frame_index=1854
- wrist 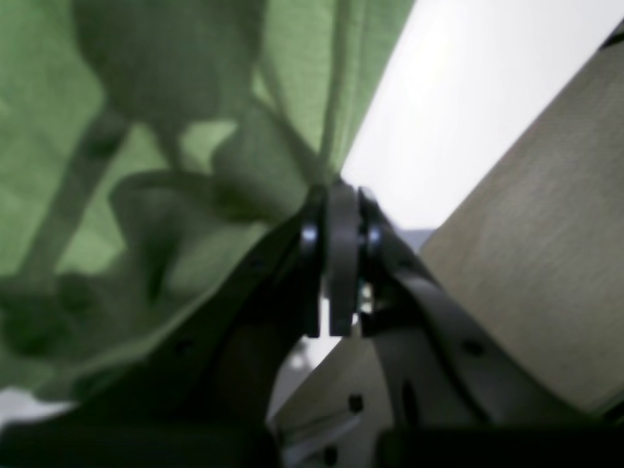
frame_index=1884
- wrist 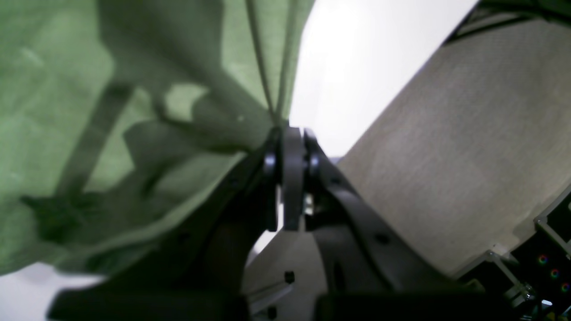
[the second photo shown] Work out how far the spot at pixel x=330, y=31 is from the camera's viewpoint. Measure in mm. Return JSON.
{"result_mm": 108}
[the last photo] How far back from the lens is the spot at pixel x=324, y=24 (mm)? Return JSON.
{"result_mm": 106}
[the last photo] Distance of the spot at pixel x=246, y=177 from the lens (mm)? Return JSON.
{"result_mm": 89}
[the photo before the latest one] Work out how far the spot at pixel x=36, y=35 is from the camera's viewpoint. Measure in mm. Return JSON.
{"result_mm": 115}
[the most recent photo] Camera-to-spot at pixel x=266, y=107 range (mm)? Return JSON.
{"result_mm": 122}
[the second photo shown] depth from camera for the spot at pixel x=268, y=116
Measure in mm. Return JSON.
{"result_mm": 124}
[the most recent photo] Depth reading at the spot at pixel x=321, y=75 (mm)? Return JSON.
{"result_mm": 117}
